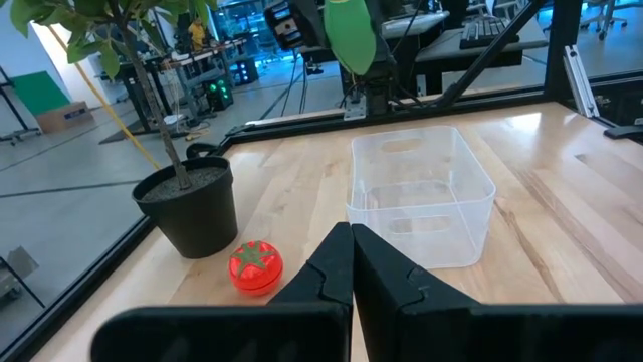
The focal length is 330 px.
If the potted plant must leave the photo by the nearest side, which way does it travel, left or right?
Left.
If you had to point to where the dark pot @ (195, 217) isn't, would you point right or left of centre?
Right.
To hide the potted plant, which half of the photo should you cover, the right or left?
Left.
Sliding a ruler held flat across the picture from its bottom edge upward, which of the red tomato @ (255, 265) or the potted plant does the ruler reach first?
The red tomato.
